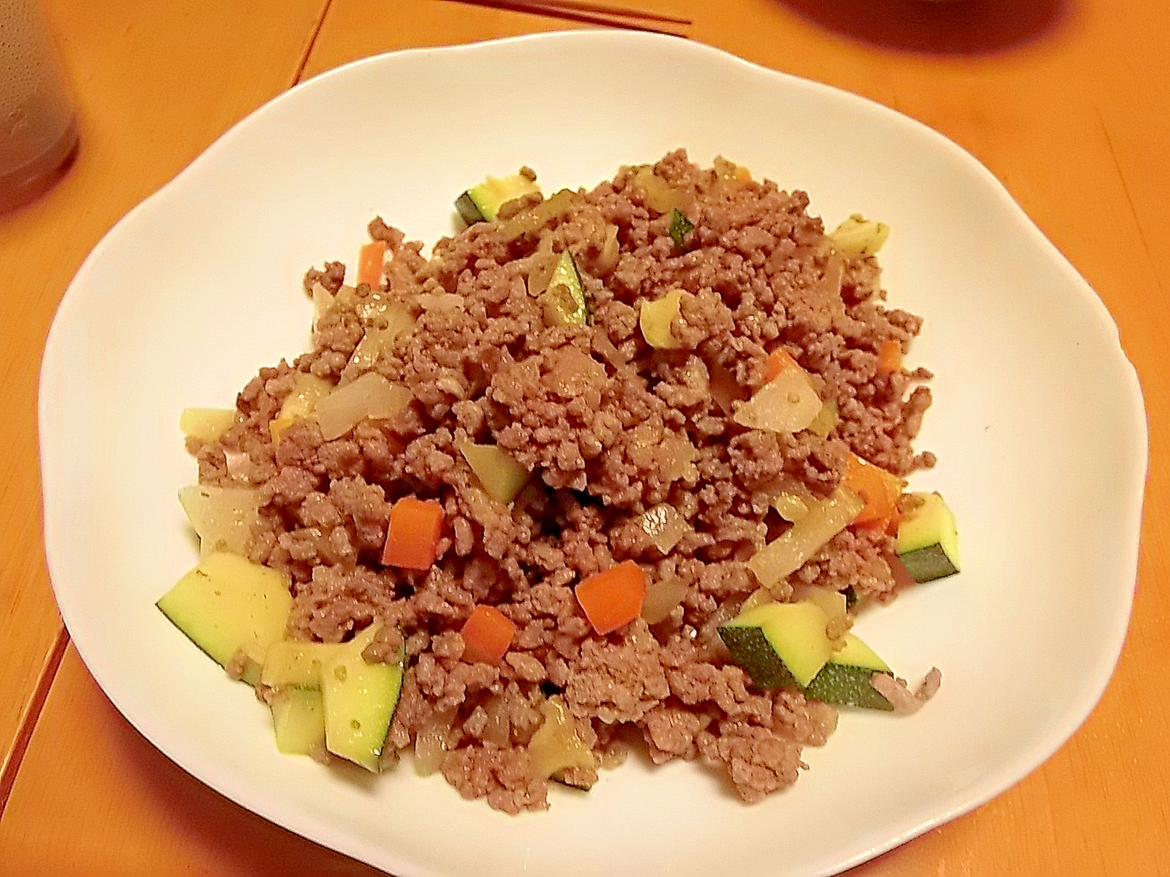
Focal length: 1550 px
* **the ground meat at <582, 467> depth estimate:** 32.2 cm
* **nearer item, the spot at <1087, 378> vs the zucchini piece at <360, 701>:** The zucchini piece at <360, 701>
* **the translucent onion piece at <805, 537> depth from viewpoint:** 33.7 cm
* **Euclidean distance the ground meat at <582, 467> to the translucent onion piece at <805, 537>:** 5.3 cm
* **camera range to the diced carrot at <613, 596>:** 32.3 cm
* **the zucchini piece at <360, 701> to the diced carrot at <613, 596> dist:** 5.6 cm
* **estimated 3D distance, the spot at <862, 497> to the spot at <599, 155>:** 13.2 cm
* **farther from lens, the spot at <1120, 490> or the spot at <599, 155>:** The spot at <599, 155>
